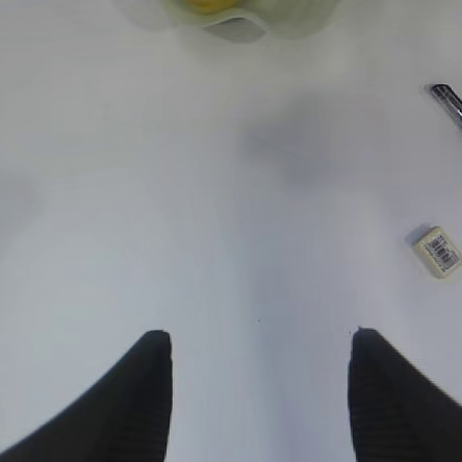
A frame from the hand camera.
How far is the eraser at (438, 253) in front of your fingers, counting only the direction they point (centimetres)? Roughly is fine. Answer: Roughly 23 centimetres.
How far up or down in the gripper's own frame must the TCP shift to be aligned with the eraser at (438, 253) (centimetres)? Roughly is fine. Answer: Down 7 centimetres.
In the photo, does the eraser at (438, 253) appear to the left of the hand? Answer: Nope.
